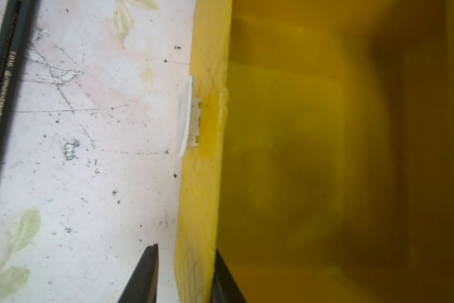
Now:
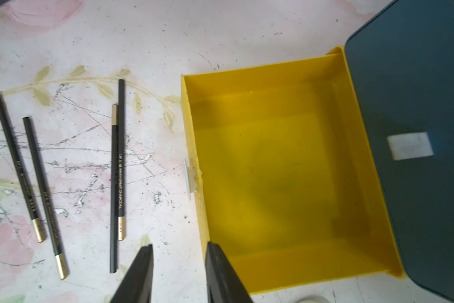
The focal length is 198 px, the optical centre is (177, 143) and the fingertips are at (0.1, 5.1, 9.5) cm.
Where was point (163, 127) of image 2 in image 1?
[109, 34]
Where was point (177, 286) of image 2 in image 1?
out of view
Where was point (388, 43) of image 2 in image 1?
out of view
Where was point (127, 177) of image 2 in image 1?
[21, 101]
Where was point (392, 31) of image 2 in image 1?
out of view
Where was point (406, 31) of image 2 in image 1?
out of view
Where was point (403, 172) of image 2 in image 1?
out of view
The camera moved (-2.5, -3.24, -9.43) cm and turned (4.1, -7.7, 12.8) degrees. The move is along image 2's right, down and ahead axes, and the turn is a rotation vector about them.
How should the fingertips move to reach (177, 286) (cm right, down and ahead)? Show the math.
In image 1: out of view, so can't triangulate
Depth ~ 21.6 cm
Right of the camera ~ 0.0 cm
Down from the camera ~ 14.7 cm
Offset = (right, down, depth) - fingertips = (0.0, 14.7, 21.6) - (0.1, 5.1, 9.5) = (-0.1, 9.6, 12.1) cm
Is that point where the fingertips would close? no
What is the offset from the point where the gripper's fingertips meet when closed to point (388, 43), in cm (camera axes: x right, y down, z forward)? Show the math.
In image 1: out of view, so can't triangulate
Depth ~ 14.4 cm
Right of the camera ~ 15.5 cm
Down from the camera ~ -6.8 cm
Offset = (right, down, depth) - fingertips = (15.5, -6.8, 14.4) - (0.1, 5.1, 9.5) = (15.4, -11.9, 4.9) cm
Is that point where the fingertips would close? no
